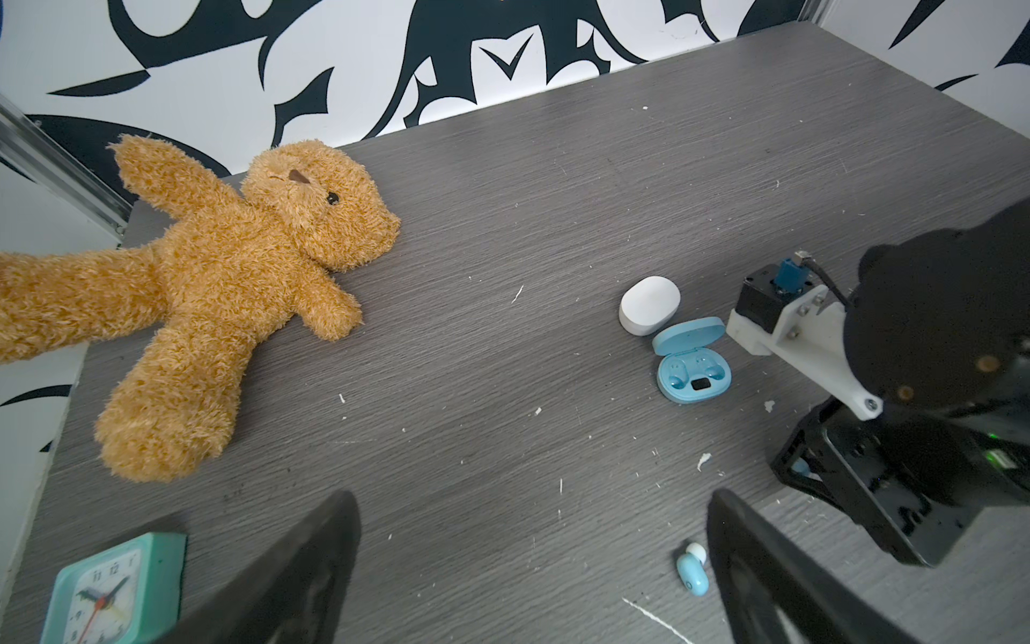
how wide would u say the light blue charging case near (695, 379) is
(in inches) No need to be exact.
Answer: 2 inches
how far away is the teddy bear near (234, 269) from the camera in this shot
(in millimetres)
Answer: 313 millimetres
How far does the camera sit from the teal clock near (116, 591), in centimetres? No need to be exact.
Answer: 24 centimetres
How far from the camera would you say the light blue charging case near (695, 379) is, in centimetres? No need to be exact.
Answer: 30 centimetres
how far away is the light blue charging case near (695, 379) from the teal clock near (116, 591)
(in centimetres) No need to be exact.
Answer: 43 centimetres
